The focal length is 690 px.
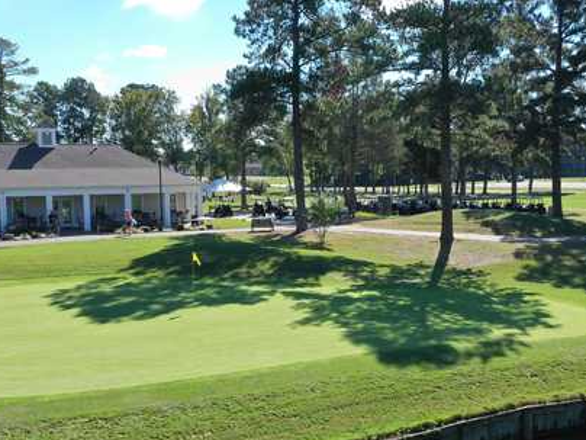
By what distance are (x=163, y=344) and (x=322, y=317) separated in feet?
15.7

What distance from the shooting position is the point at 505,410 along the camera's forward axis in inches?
516

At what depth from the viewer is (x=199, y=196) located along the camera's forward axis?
5358cm

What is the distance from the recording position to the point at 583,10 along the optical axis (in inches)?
1513

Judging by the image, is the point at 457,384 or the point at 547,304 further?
the point at 547,304

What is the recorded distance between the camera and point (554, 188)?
4307 centimetres

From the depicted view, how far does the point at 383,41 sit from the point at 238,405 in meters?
22.6

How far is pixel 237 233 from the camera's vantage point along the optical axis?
132ft

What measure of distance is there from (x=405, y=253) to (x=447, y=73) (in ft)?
28.2

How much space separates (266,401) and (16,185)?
35862mm

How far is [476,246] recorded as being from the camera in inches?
1293

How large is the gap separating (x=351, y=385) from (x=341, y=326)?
167 inches

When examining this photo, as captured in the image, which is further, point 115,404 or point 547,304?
point 547,304

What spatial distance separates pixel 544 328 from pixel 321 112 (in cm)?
2225

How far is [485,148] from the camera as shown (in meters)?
50.7

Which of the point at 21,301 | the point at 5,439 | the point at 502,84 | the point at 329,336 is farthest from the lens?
the point at 502,84

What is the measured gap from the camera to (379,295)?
2256cm

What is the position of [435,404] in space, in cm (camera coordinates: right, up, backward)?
(275, -354, -1307)

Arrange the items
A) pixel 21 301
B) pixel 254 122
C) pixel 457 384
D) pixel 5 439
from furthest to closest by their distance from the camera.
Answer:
1. pixel 254 122
2. pixel 21 301
3. pixel 457 384
4. pixel 5 439

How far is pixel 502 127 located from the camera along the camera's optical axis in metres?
35.7

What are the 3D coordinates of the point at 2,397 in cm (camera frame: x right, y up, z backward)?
(-499, -305, -1208)

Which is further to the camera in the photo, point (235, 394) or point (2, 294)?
point (2, 294)

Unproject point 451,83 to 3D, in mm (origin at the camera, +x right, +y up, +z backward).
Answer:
(6877, 5894, -29726)
